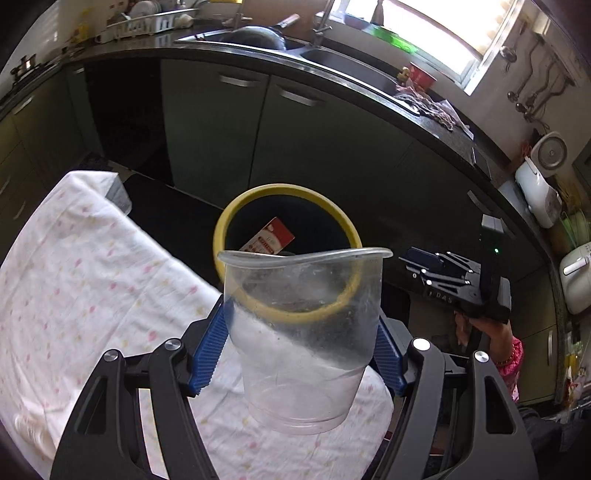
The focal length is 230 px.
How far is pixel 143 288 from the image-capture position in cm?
20.8

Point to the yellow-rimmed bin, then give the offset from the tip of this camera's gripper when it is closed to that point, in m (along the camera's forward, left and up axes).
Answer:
(236, 210), offset (0.219, 0.089, 0.087)

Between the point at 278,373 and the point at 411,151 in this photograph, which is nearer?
the point at 278,373

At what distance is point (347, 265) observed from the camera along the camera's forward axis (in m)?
0.078

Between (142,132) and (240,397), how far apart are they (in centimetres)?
105.5

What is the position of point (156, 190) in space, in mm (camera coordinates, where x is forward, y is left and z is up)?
(1028, 725, 281)

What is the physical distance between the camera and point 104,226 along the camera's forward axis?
0.725 feet

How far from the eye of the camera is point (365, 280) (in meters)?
0.079

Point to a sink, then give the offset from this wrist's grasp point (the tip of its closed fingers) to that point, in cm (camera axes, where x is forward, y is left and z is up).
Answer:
[332,62], offset (53.8, -15.4, 74.0)

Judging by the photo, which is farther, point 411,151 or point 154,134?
point 154,134

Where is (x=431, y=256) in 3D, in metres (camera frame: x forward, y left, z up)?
(0.299, -0.209, -0.020)

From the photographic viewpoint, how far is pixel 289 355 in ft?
0.275

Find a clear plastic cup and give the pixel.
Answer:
(303,332)

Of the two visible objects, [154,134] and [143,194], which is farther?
[143,194]

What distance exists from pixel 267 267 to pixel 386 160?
0.607 metres

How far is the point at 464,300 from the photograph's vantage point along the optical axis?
0.661 ft

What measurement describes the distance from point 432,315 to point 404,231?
2.324ft

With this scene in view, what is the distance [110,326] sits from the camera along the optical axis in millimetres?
175

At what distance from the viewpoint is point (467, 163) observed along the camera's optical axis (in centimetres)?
45.6

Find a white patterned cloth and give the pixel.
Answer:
(85, 280)
